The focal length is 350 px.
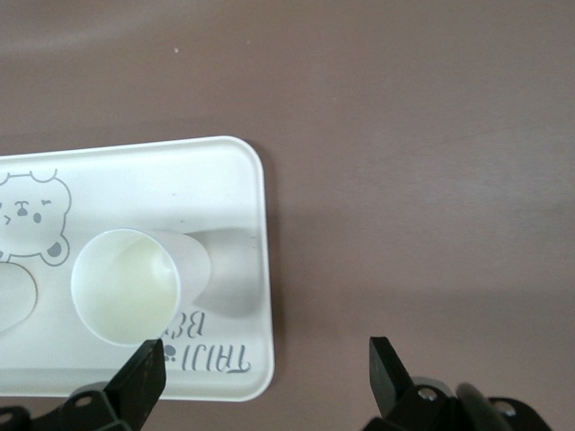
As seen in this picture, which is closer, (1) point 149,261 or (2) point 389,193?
(2) point 389,193

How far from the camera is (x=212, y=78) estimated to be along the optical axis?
0.299 metres

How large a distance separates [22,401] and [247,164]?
31.3cm

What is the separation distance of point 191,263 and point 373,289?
145 mm

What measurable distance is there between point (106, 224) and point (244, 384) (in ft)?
0.615

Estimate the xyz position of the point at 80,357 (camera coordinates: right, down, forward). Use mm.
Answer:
(-194, 130, 319)

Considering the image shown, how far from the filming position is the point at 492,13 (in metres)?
0.265

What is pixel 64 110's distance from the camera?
0.320 metres

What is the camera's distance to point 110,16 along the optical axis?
0.312m

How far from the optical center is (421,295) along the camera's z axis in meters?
0.276

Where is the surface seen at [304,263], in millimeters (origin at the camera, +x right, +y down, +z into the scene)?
(12, 39, 290)

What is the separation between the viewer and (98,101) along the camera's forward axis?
315mm

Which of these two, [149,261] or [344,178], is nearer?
[344,178]

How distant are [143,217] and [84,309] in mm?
99

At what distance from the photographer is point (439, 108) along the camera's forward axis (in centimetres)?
27.2

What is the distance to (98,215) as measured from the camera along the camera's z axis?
0.314m

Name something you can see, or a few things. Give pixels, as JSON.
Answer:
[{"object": "cup", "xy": [127, 285]}]

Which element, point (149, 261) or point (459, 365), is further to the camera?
point (149, 261)
